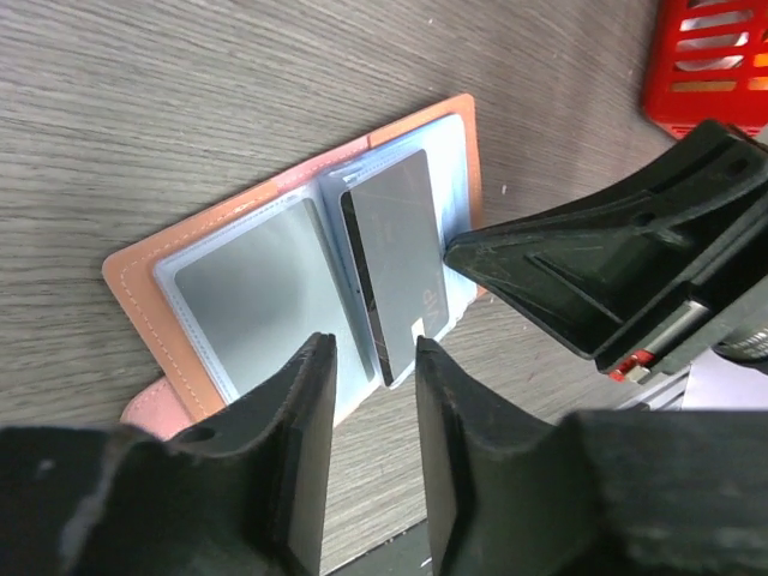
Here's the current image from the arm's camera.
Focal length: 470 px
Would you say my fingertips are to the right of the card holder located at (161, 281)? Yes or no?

yes

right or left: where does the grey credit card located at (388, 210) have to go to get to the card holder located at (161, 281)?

left

